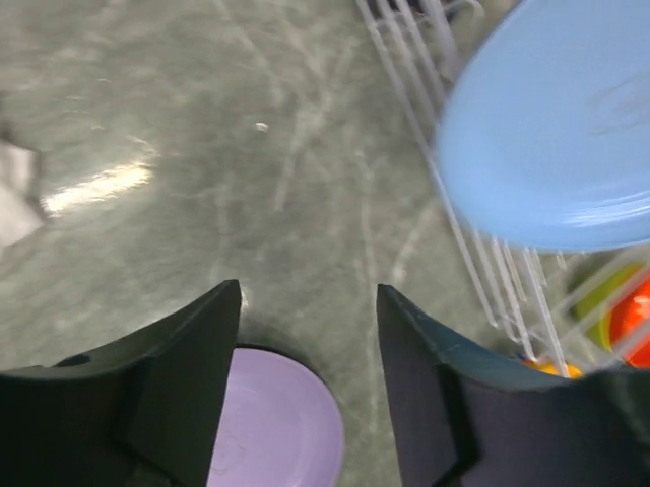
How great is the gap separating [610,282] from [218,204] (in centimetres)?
40.2

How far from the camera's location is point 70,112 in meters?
0.263

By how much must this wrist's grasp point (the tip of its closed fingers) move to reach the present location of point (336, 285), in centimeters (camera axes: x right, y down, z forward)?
(1.8, 1.8, 20.6)

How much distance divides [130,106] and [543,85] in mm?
256

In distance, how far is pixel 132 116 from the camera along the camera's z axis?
0.277 meters

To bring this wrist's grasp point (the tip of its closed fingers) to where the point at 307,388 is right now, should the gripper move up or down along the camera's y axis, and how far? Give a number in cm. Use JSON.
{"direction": "down", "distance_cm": 9.9}

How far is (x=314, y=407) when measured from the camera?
0.336 metres

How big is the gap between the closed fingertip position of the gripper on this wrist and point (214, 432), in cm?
5.6

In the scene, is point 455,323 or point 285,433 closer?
point 285,433

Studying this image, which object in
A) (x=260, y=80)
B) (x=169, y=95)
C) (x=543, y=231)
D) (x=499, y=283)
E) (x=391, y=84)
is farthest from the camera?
(x=499, y=283)

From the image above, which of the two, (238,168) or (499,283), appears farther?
(499,283)

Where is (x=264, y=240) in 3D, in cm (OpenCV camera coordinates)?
(-4.8, -0.4, 32.5)

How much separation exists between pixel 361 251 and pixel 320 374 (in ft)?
0.393

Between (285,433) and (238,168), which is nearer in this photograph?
(238,168)

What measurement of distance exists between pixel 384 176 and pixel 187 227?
17.2cm

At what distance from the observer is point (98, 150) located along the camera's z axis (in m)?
0.273

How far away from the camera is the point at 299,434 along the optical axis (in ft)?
1.137

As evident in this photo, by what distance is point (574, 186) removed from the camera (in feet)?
0.785

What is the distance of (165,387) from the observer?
0.081 metres

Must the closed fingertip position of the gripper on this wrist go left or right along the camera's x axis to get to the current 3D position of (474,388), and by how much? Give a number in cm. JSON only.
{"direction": "right", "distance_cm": 2.7}

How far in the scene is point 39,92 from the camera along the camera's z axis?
25.6cm

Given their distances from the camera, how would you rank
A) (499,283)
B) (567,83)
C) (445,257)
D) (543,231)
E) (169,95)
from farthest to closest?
(499,283)
(445,257)
(169,95)
(543,231)
(567,83)

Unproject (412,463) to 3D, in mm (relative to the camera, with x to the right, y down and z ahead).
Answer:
(21, 51, 92)

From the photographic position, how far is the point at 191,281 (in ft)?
1.018

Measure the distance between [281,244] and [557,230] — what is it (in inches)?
7.92

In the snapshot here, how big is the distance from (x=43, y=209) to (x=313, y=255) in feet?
0.654

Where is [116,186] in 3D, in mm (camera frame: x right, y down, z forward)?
(-147, -43, 281)
